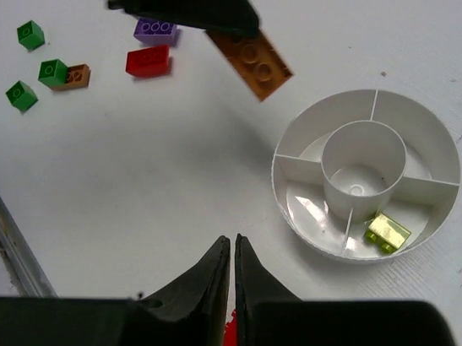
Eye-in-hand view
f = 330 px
- Which would a lidar pulse from the camera bounce back from sooner: the orange brick located at (255,58) or the green brick located at (22,97)?
- the orange brick
- Suppose a cable pulls the green brick located at (22,97) and the orange brick located at (255,58) toward the lens at the same speed. Does the orange brick located at (255,58) arrive first?
- yes
- Which way should I push the green brick located at (22,97) to get it closer to the yellow-green lego located at (384,232): right or left, from the camera's view?
- right
- In the camera's view, which way would the red lego located at (148,62) need to slide to line up with the yellow-green lego located at (384,232): right or left?
- right
- If you stood behind the lens, would the green brick located at (22,97) be on your right compared to the red lego located at (148,62)?
- no
